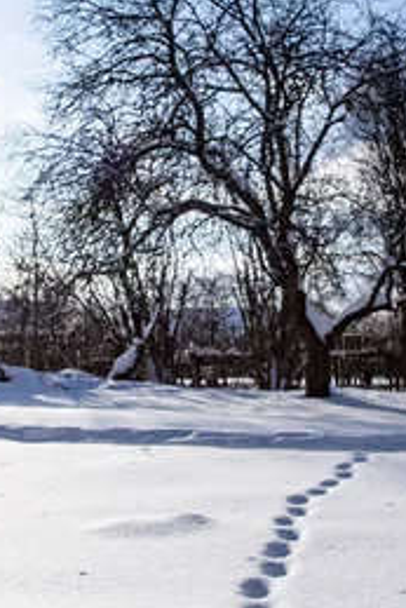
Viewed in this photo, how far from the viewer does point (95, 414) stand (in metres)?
7.56

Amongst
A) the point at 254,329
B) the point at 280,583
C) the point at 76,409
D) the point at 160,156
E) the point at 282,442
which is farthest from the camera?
the point at 254,329

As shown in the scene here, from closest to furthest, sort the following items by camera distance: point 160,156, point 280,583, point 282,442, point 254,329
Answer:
point 280,583
point 282,442
point 160,156
point 254,329

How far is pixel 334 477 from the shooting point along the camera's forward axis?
4808 mm

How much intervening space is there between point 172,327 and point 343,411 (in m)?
11.4

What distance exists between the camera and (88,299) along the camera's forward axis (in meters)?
16.8

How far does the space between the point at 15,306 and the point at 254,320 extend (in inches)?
173

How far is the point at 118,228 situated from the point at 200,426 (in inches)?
129

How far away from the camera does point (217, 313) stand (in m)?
19.6

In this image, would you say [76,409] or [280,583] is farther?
[76,409]

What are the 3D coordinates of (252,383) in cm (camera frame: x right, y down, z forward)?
(79, 127, 1520)

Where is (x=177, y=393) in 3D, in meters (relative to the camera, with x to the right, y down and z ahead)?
(-0.26, 0.89, 9.60)

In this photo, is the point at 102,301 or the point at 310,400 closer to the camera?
the point at 310,400

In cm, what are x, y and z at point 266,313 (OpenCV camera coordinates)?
(115, 17, 1718)

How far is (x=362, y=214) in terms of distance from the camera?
10289mm

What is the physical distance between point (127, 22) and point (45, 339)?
280 inches

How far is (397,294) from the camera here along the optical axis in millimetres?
9588

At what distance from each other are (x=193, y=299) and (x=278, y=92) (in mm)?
9491

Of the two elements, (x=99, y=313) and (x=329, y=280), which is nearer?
(x=329, y=280)

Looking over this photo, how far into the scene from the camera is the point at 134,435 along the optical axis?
6.64m

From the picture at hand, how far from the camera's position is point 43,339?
15911 millimetres

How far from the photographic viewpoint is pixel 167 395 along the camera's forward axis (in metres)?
9.26

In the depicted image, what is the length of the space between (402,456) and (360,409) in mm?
2769
